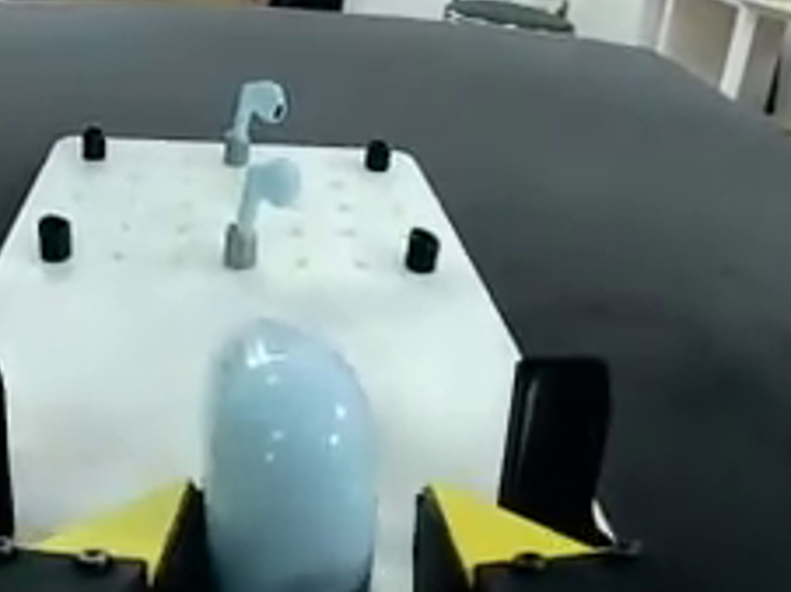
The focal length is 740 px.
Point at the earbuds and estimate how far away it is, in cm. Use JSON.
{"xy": [246, 113], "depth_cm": 29.4}
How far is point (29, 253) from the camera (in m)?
0.233
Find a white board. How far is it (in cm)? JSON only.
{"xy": [152, 274], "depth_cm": 23.0}
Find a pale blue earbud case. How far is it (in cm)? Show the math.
Position in the image: (292, 450)
Edges: (204, 497), (376, 497)
Size in pixels = 376 - 204 = 172 px
Actual size ~ 2.4 cm
Distance = focal length * actual size / size in pixels = 740 * 2.4 / 172 = 10.3 cm
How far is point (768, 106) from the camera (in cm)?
276.1
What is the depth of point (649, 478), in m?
0.171
